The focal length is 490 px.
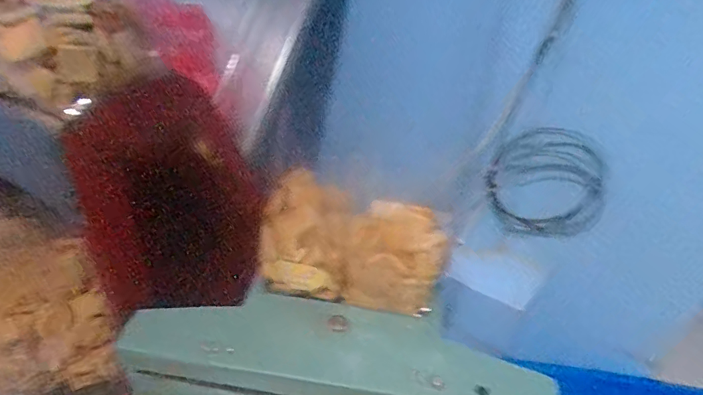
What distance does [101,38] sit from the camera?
0.449 metres

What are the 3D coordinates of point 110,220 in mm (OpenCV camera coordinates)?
(-413, 40, 821)

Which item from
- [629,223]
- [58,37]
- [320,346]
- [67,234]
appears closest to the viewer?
[58,37]

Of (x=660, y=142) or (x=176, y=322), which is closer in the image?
(x=176, y=322)

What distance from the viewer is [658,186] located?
2.876ft

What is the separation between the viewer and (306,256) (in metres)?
0.525

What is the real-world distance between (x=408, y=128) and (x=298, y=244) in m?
0.544

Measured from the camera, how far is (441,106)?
987mm

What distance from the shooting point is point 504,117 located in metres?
0.812

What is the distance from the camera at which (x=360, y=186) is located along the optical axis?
103.9 cm

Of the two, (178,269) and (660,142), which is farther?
(178,269)

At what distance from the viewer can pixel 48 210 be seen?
2.548ft

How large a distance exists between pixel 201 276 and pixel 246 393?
0.495 m

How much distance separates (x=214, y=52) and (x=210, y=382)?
0.514m

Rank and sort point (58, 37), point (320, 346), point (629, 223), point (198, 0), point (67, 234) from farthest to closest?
point (629, 223), point (67, 234), point (198, 0), point (320, 346), point (58, 37)

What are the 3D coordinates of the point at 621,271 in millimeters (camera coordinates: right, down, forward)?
(518, 144, 963)

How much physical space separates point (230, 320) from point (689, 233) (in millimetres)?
815

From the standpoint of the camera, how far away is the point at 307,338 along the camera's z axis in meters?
0.512

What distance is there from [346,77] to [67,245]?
55.0cm

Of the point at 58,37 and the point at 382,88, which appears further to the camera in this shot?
the point at 382,88

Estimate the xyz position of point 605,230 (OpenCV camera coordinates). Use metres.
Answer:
(0.465, 0.060, 0.920)

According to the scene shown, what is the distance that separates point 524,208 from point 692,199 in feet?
0.903

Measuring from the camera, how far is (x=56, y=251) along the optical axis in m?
0.773
